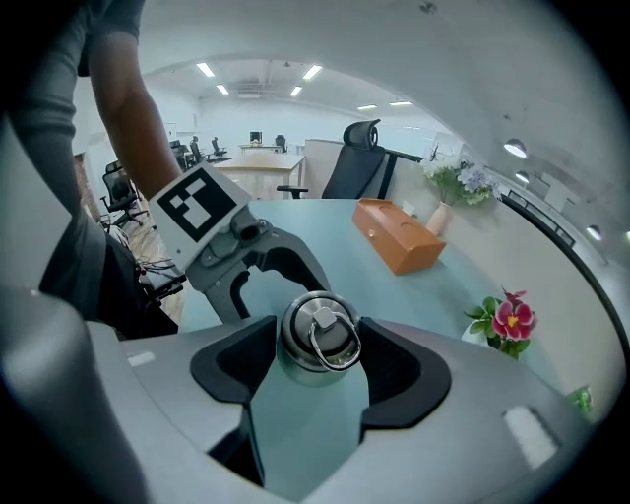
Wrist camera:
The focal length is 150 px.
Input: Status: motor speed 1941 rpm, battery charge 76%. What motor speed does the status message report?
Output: The status message reports a motor speed of 1941 rpm.
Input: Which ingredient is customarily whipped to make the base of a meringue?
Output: Egg whites
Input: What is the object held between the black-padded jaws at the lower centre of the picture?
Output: A metal bottle with a ring on its lid
Input: Give the depth of the lid at pixel (318, 335) relative to the camera. Report lengths in cm. Tell me briefly.
Output: It's 9.4 cm away.
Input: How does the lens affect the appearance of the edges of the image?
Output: The wide-angle lens makes the scene look curved, and the corners are dark.
Input: Of the surface at (289, 164) and the surface at (304, 113), which lies nearer to the camera? Tell me briefly.
Output: That's the surface at (289, 164).
Input: What's the distance from my viewpoint to the surface at (368, 143)? Report lengths in cm. Tell me briefly.
Output: Roughly 63.1 cm.
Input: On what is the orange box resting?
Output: The orange box is resting on the pale blue-green table.
Input: Estimate the camera's range to the orange box at pixel (400, 233). Report lengths in cm. Tell me briefly.
Output: Depth: 32.4 cm.
